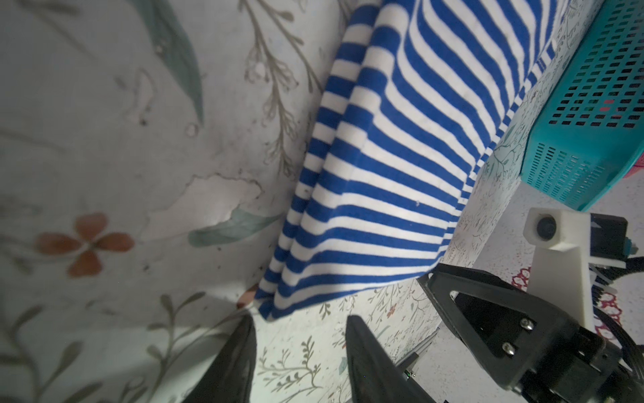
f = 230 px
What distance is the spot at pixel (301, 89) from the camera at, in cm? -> Estimated at 7.0cm.
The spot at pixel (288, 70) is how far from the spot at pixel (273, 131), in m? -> I get 0.017m.
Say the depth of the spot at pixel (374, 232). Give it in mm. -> The spot at pixel (374, 232) sits about 98mm away.
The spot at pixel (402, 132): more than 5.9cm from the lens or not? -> yes
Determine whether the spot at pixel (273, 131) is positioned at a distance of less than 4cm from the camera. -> no
